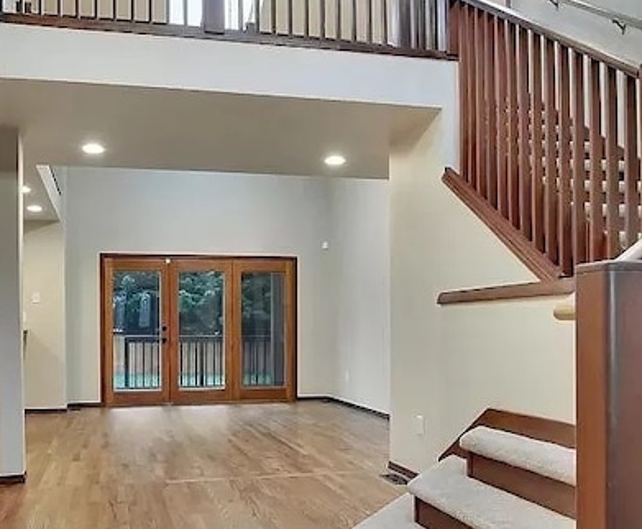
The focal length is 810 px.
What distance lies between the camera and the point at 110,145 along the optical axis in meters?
5.48

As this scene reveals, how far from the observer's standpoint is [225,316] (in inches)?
409

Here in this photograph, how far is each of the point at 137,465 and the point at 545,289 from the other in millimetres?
3504

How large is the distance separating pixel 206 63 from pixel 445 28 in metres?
1.39

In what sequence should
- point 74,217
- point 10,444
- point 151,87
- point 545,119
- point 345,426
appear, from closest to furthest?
point 545,119 → point 151,87 → point 10,444 → point 345,426 → point 74,217

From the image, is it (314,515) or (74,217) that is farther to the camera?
(74,217)

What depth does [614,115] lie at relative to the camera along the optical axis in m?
2.95

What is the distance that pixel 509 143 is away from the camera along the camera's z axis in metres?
3.78

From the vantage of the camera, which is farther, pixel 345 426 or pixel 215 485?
pixel 345 426

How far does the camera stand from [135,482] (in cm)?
492

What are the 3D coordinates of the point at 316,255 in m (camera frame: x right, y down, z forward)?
(-0.06, -0.11, 10.62)

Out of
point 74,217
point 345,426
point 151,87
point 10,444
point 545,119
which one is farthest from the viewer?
point 74,217

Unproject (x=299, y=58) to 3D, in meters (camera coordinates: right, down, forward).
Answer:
(-0.11, -1.09, 4.38)

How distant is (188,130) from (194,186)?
5399 mm

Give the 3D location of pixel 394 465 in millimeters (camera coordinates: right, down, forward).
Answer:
(464, 1266, 4973)

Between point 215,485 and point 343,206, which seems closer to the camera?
point 215,485

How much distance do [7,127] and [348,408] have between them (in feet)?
17.9

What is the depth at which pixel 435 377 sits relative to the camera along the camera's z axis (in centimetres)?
439

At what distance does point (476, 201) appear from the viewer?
400 cm

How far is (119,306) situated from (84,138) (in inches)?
199

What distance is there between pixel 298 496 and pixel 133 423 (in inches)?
167

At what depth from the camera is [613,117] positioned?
2.96m

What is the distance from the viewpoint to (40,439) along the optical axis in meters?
6.99
